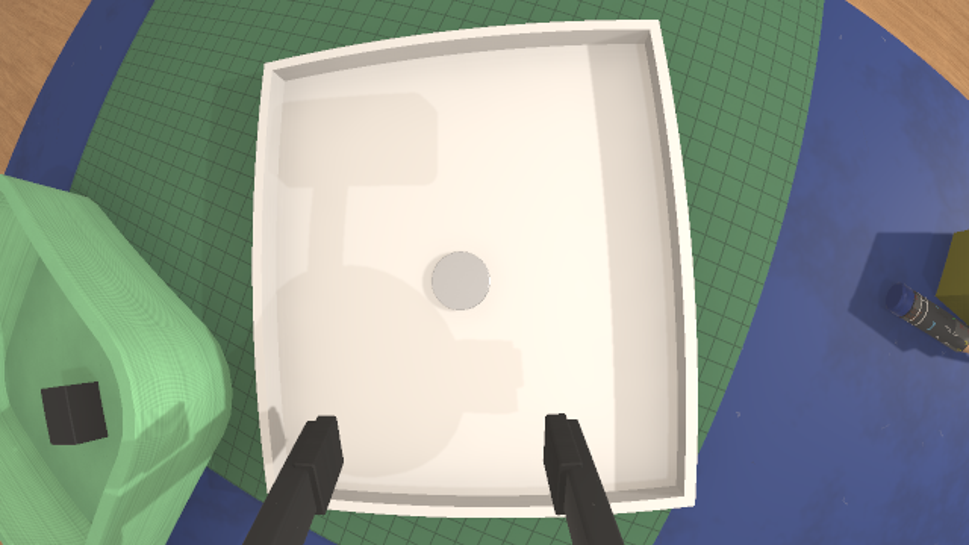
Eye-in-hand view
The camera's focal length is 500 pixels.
Q1. Are the gripper fingertips closer than 38 cm to the bin at (61, 350)? Answer yes or no.
A1. Yes

Q2. hmm, the block at (74, 414)... left of my hand or right?
A2. Left

Q3. Before grasping the coin at (461, 280), what lateral and vertical alignment move is needed?
A3. Right 0.6 cm; up 3.1 cm

